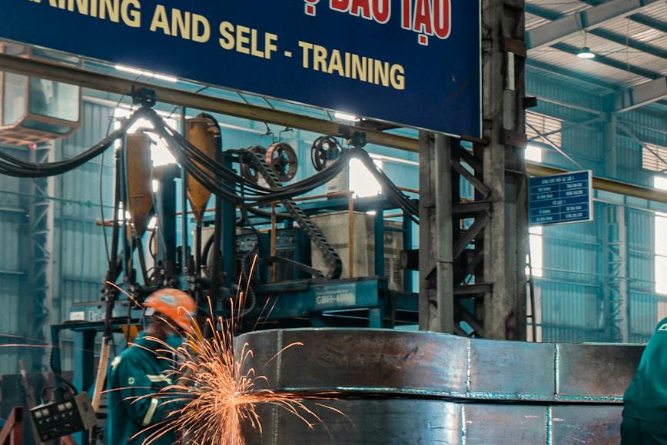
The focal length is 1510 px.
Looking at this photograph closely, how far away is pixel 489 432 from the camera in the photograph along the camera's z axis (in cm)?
734

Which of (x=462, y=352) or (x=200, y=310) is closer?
(x=462, y=352)

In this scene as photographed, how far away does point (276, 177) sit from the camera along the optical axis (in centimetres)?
1455

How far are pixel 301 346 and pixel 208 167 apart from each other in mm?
4258

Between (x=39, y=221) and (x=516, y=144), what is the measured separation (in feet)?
58.6

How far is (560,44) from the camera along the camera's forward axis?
3046cm

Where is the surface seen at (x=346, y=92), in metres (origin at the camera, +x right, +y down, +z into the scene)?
(0.08, -0.74, 8.68)

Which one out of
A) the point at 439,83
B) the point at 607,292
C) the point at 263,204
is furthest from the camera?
the point at 607,292

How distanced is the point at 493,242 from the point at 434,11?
1.46 metres

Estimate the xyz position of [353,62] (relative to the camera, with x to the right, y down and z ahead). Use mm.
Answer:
(120, -921, 8730)

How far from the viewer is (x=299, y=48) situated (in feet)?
27.8

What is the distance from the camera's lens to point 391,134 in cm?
1241

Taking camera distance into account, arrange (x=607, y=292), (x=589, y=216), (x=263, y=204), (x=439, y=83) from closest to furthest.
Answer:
1. (x=439, y=83)
2. (x=589, y=216)
3. (x=263, y=204)
4. (x=607, y=292)

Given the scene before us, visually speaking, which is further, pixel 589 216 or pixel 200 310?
pixel 200 310

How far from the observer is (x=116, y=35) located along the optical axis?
7.67 m

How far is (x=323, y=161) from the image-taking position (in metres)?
15.5

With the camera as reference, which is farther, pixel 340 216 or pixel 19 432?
pixel 340 216

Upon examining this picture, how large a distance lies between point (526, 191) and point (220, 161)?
537 centimetres

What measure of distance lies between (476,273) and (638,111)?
25585mm

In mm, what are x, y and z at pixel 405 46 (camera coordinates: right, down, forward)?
(429, -1048, 8992)

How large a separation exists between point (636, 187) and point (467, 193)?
240 inches

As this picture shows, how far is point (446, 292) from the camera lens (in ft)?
30.7

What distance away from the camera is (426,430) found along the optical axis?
7.13 m
